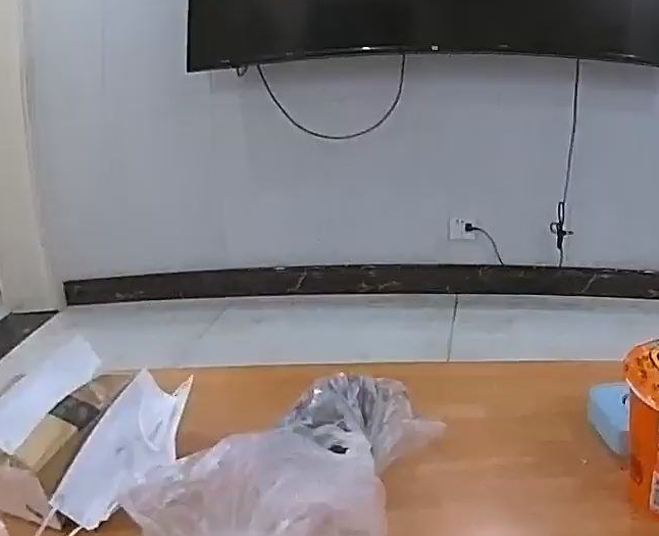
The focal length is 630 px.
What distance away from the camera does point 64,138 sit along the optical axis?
220.3cm

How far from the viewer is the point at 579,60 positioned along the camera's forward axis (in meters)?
1.74

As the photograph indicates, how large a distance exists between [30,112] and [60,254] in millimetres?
574

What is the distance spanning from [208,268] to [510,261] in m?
1.07

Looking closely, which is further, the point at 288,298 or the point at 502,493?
the point at 288,298

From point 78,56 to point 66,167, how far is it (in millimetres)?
414

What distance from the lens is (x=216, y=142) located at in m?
2.09

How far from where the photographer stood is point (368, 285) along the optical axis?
7.047 feet

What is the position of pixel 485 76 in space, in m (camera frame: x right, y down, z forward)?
(0.439, -0.601, 1.827)

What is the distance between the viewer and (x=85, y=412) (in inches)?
20.68

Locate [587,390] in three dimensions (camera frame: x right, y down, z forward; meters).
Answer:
(0.257, 0.120, 0.581)

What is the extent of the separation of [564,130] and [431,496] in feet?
5.34

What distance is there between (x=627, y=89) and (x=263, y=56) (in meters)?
1.12

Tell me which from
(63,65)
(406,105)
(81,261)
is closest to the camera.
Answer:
(406,105)

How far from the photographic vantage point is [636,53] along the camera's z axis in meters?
1.62

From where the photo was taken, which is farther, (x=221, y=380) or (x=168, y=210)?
(x=168, y=210)

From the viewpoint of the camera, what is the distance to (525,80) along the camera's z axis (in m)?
1.80

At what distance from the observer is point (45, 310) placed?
244.0 cm

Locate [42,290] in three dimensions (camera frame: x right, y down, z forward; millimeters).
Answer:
(-1207, 30, 2416)

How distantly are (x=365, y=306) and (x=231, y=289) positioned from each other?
521 mm

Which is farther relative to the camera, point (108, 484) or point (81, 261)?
point (81, 261)

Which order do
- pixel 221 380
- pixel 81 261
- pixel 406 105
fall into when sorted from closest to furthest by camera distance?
1. pixel 221 380
2. pixel 406 105
3. pixel 81 261

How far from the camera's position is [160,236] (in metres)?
2.26
